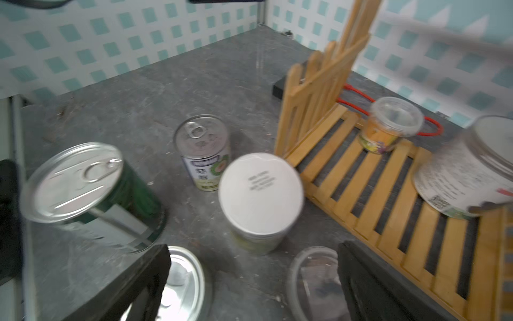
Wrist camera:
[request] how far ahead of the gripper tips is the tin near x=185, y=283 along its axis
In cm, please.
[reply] 3.7 cm
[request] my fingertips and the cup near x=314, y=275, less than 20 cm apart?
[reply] yes
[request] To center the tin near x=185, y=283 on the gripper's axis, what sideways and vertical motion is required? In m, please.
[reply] left by 0.063 m; down by 0.087 m
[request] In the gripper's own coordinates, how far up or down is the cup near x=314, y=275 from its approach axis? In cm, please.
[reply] down by 8.8 cm
